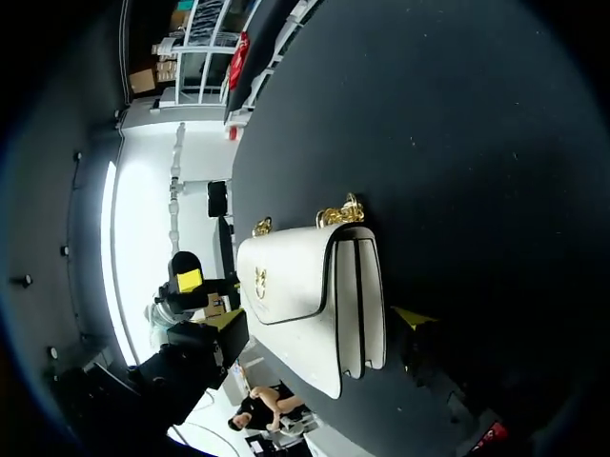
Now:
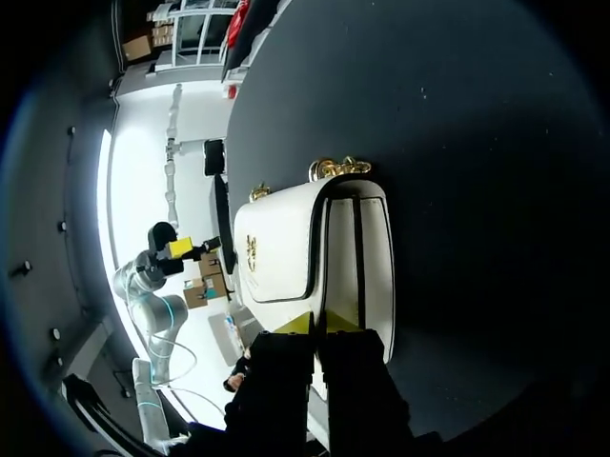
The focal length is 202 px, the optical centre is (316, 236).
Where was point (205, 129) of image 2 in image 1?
[208, 169]
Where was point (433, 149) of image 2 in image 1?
[421, 189]
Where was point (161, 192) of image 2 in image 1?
[165, 231]
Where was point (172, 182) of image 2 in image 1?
[175, 221]
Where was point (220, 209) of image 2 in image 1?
[224, 250]
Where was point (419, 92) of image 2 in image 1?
[410, 142]
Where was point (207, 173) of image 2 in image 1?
[210, 215]
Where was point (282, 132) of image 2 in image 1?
[287, 178]
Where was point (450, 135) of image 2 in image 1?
[434, 175]
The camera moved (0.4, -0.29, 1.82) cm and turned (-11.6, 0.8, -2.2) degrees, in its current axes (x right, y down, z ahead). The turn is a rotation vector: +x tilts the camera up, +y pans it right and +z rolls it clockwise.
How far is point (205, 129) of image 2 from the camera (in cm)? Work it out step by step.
Same point in image 1: (208, 169)
Lens distortion: too large to triangulate
Depth: about 245.6 cm
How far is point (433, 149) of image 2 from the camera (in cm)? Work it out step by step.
Same point in image 1: (421, 189)
Lens distortion: too large to triangulate
Depth: about 8.5 cm
